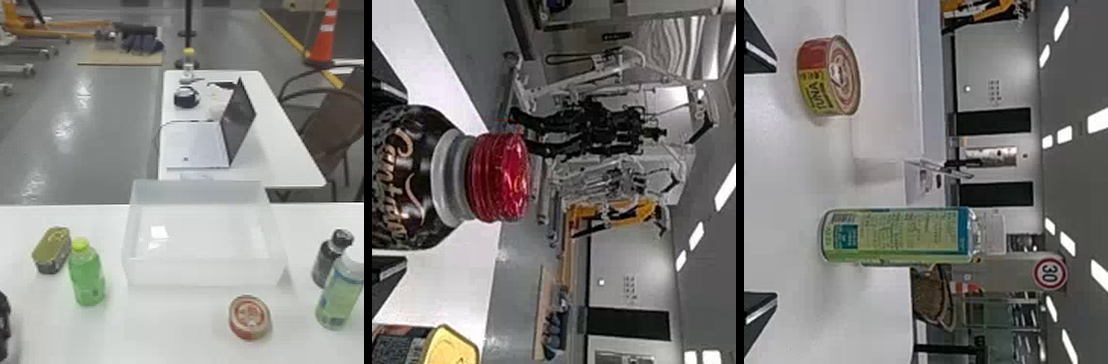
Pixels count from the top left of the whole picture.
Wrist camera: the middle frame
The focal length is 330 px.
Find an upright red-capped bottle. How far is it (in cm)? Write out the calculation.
Location: (504, 179)
Edge pixels: (401, 108), (401, 249)
Size in pixels = 249 - 108 = 141 px
Real size ≈ 6.1 cm
Depth = focal length · real size / size in pixels = 330 · 6.1 / 141 = 14.3 cm
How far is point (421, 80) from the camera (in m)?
0.316
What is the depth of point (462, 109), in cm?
40.1
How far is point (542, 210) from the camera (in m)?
4.142
